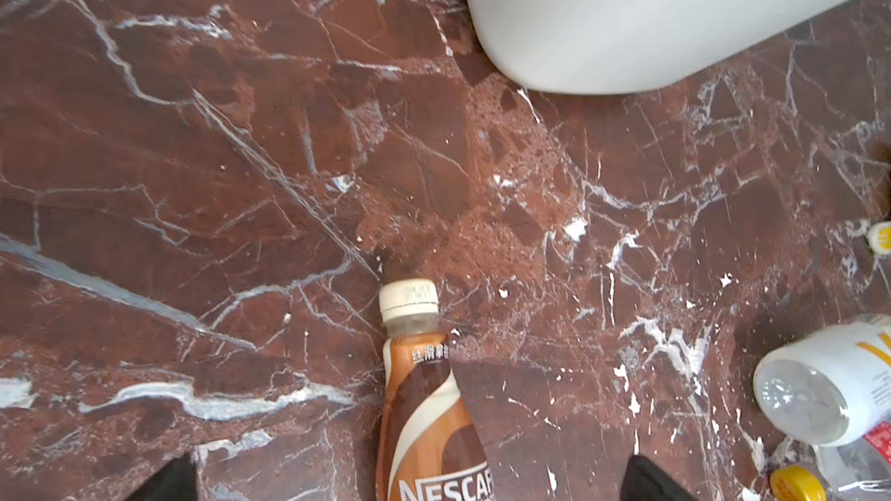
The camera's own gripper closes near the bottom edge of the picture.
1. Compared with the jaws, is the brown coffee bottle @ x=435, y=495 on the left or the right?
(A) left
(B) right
B
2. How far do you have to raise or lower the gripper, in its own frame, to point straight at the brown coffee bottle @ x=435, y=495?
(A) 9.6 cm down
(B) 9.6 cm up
A
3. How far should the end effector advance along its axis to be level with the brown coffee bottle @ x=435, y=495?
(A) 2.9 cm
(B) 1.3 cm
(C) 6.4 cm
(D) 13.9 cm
C
